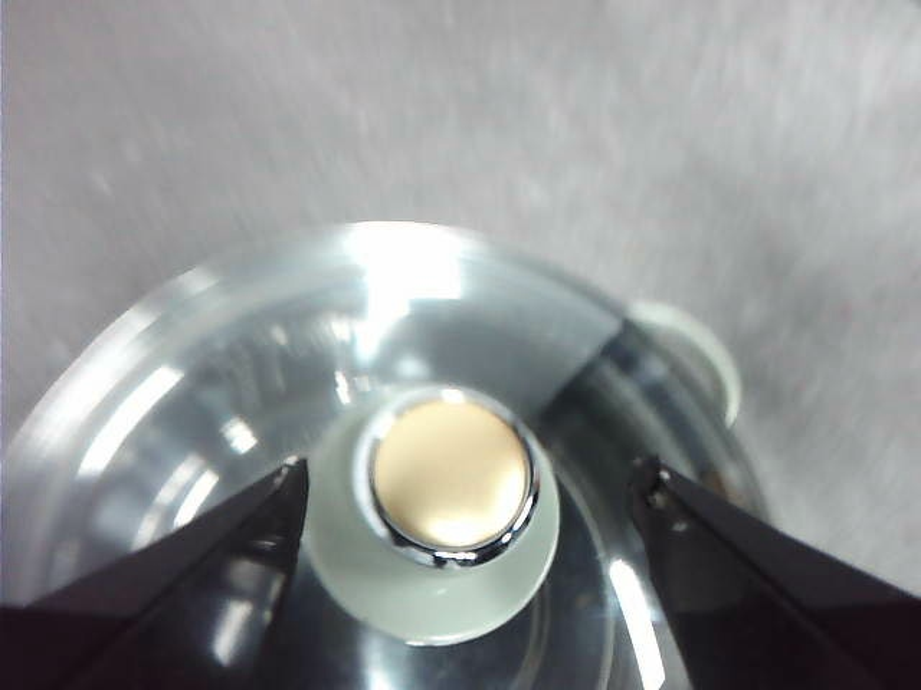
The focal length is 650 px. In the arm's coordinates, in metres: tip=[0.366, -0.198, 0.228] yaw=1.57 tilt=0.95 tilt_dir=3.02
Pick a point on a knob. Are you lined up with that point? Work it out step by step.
Knob: at (449, 482)
Where the gripper would land, going straight down: (454, 519)
Gap right in the picture ≈ -0.001 m
Gap up in the picture ≈ 0.009 m
Picture right, in the arm's axes = (cos(yaw), sin(yaw)) = (cos(1.57), sin(1.57)) = (0.001, 1.000)
Picture up, in the arm's axes = (-sin(yaw), cos(yaw)) = (-1.000, 0.001)
Move = gap right * picture right + gap up * picture up = -0.001 * (0.001, 1.000) + 0.009 * (-1.000, 0.001) = (-0.009, -0.001) m
New position = tip + move = (0.366, -0.198) + (-0.009, -0.001) = (0.357, -0.199) m
Distance to move = sqrt((-0.009)^2 + (-0.001)^2) = 0.009 m
Lined up (within 0.02 m)? 0.009 < 0.02, so yes
